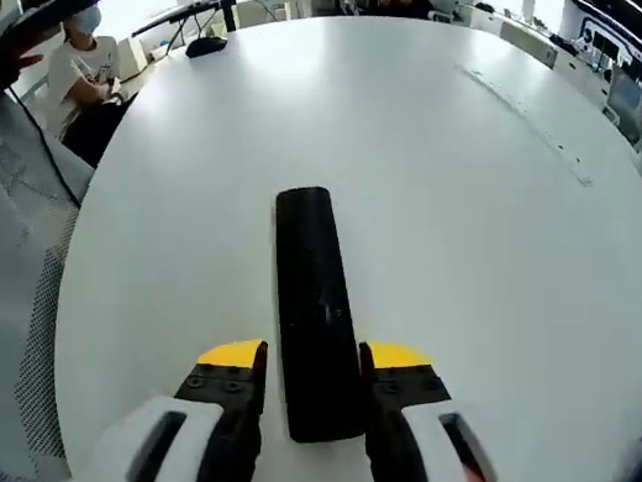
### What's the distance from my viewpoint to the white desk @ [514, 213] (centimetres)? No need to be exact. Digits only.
17

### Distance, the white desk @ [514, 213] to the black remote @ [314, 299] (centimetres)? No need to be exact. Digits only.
18

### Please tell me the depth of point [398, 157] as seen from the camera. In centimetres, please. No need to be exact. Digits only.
21

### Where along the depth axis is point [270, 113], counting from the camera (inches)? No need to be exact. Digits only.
10

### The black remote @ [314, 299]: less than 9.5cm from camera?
no

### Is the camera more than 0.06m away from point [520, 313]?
yes

